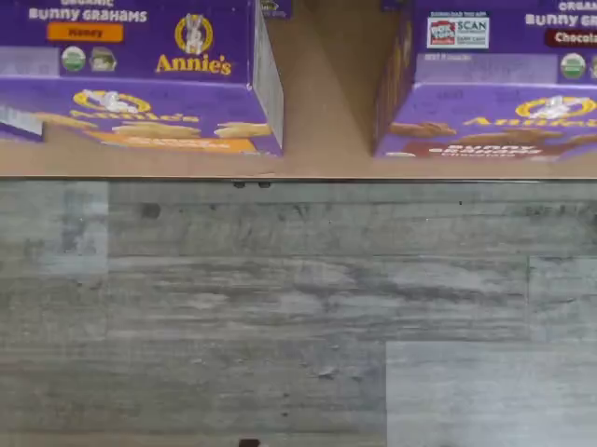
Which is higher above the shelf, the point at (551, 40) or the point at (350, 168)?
It's the point at (551, 40).
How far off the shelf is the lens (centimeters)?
It's 43.4cm up.
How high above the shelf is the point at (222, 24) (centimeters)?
Its height is 20.1cm.
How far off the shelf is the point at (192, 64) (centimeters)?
It's 20.1cm up.
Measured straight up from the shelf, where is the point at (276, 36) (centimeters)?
Its height is 0.0cm.
